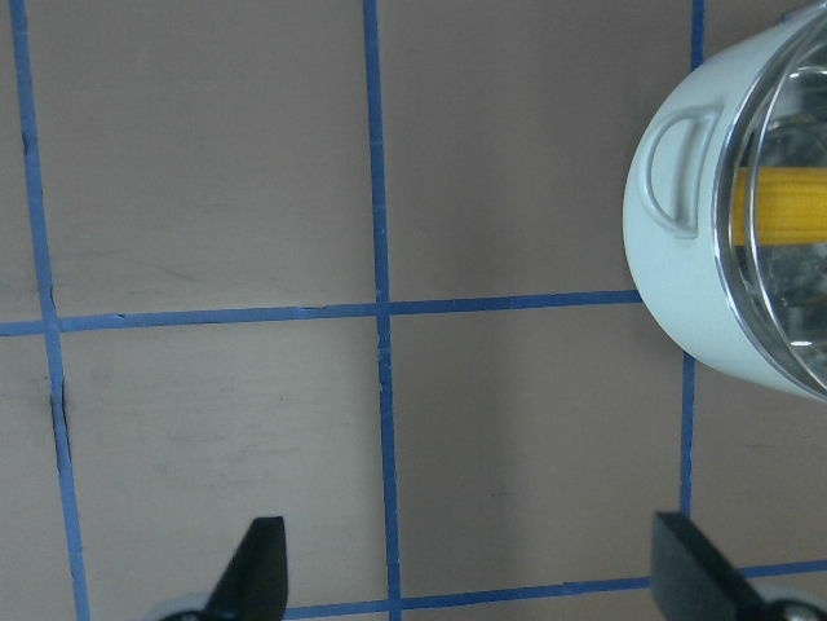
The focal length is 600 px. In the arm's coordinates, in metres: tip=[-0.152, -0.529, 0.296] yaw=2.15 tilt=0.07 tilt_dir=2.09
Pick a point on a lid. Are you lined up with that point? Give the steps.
Lid: at (770, 232)
Where the gripper would land: (406, 345)
Offset right in the image ≈ 0.223 m
Offset up in the image ≈ 0.082 m
Image right, in the arm's axes = (cos(yaw), sin(yaw)) = (cos(2.15), sin(2.15)) = (-0.547, 0.837)
Image up, in the arm's axes = (-sin(yaw), cos(yaw)) = (-0.837, -0.547)
Move = offset right × image right + offset up × image up = 0.223 × (-0.547, 0.837) + 0.082 × (-0.837, -0.547) = (-0.191, 0.142) m
Goal = tip + move = (-0.152, -0.529) + (-0.191, 0.142) = (-0.343, -0.387) m
Length of the move = √((-0.191)² + 0.142²) = 0.238 m
Lined up (within 0.02 m)? 0.238 ≥ 0.02, so no
